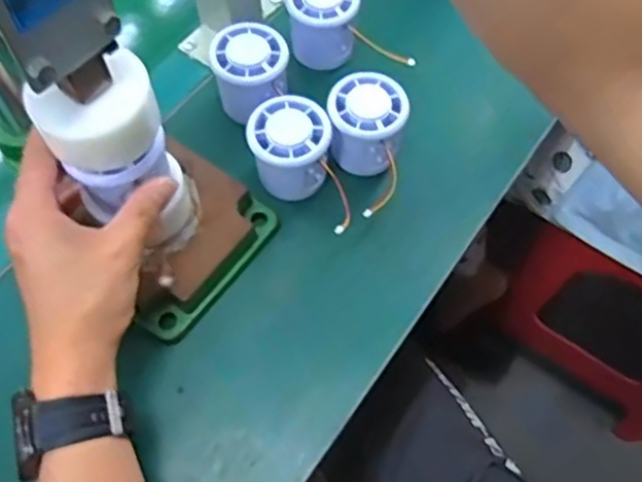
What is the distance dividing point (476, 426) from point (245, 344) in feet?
1.023

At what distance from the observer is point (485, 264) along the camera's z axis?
99.7 cm

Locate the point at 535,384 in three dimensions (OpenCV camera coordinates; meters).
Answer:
(0.376, 0.251, 1.146)

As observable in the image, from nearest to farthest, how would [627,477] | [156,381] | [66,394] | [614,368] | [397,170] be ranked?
[66,394], [156,381], [397,170], [614,368], [627,477]

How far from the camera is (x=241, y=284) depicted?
18.06 inches

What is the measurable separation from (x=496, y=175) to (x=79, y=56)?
31.0 cm

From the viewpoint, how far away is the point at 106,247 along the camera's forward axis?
37.6 cm

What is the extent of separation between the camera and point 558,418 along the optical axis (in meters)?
1.141

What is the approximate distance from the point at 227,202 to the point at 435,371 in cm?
35.1

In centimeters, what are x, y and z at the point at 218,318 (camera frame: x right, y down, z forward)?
(-6.7, 5.2, 45.2)

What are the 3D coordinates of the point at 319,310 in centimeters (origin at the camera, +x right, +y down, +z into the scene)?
(0.0, 4.7, 45.1)

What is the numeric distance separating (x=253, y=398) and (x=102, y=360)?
10.6cm

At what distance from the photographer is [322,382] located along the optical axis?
438mm

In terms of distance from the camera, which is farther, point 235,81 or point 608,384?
point 608,384

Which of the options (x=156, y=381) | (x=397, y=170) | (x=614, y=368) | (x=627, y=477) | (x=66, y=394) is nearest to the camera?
(x=66, y=394)

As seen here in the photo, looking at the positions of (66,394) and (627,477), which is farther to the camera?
(627,477)

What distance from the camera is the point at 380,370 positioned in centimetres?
44.7

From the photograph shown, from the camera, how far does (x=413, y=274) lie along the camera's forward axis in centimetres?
46.9

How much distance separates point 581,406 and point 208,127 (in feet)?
2.855

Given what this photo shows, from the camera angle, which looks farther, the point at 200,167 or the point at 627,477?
the point at 627,477

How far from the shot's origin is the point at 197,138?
1.838 ft

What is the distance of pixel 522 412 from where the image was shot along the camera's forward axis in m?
1.161

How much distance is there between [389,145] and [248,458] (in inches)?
9.29
